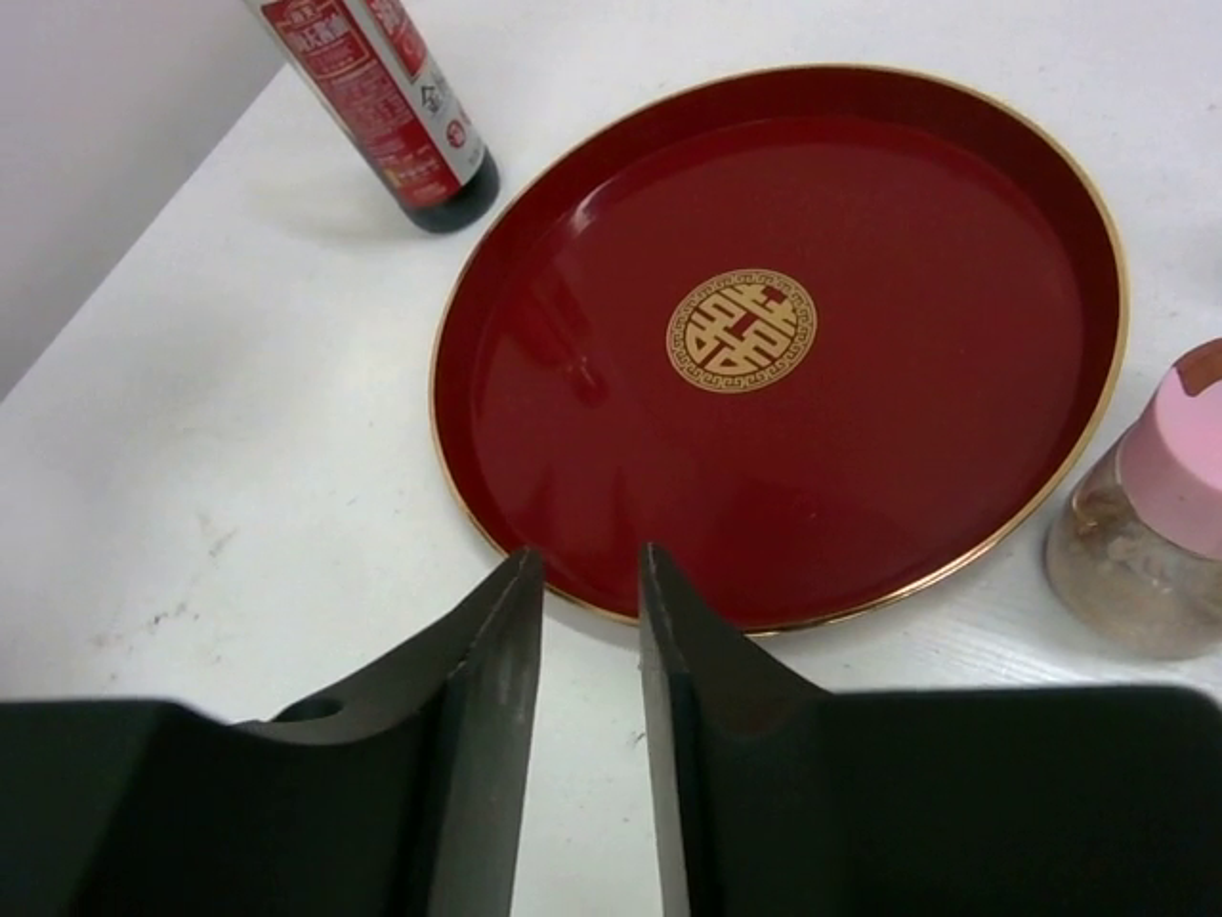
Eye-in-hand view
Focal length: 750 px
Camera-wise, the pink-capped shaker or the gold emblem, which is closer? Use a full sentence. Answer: Of the pink-capped shaker and the gold emblem, the one in front from the camera's view is the pink-capped shaker.
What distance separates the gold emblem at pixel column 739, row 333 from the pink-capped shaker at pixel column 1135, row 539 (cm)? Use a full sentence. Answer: The distance of the gold emblem at pixel column 739, row 333 from the pink-capped shaker at pixel column 1135, row 539 is about 19.0 centimeters.
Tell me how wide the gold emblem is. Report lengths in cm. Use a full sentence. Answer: The gold emblem is roughly 6.9 centimeters across.
